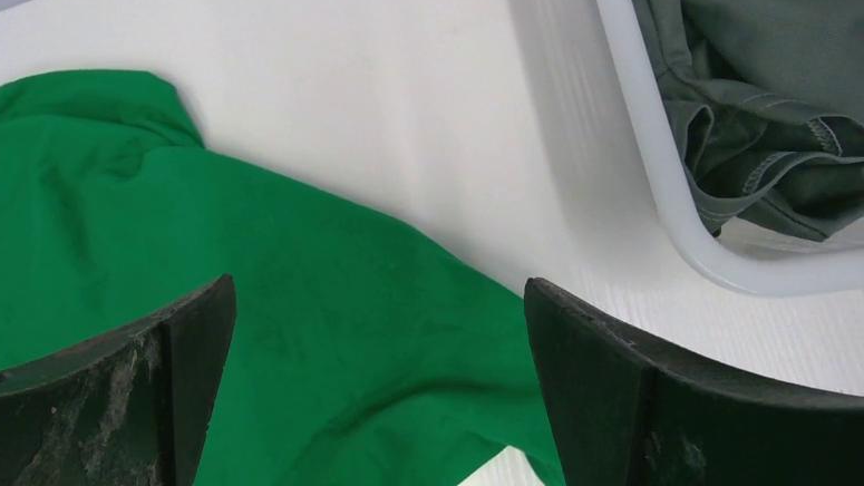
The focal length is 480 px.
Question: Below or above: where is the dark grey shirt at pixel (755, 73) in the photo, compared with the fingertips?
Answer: Above

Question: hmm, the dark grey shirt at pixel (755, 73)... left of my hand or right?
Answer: Right

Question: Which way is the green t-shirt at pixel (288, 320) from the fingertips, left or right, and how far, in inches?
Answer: Left by 2.6 in

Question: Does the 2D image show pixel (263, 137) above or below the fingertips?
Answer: Above

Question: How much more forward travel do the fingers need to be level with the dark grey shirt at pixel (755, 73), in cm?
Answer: 11.7 cm

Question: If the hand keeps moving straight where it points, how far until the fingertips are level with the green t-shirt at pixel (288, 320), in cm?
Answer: 7.8 cm

